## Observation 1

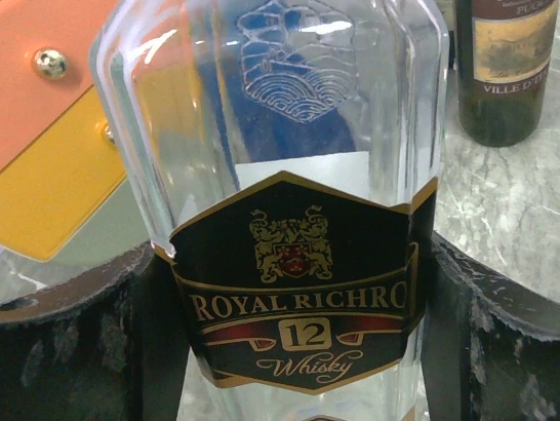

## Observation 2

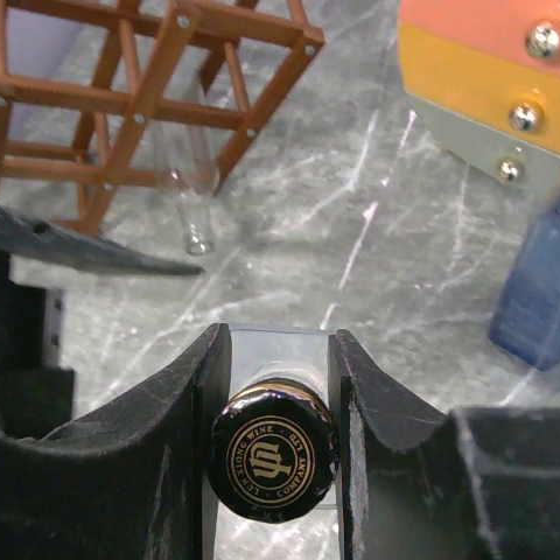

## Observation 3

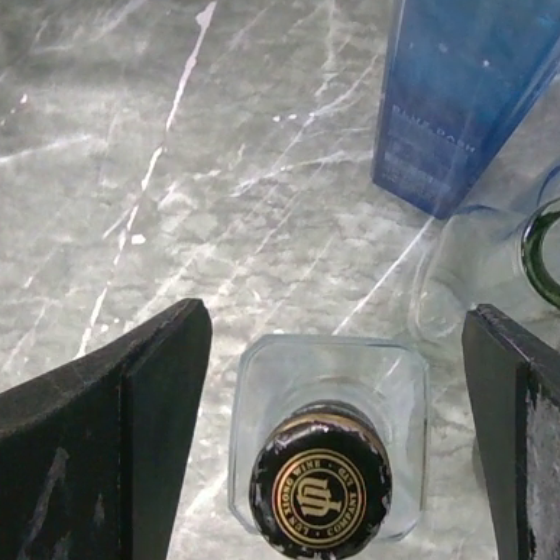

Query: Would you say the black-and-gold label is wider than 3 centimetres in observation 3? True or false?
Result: False
